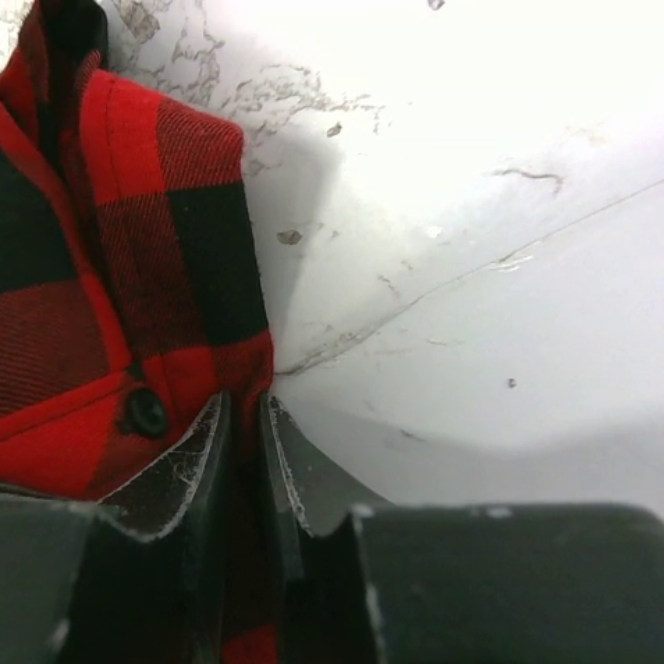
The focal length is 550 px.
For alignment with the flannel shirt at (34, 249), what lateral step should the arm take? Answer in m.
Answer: 0.047 m to the left.
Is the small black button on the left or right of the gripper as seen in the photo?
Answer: Left.
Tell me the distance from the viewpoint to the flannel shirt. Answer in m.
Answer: 0.121 m.
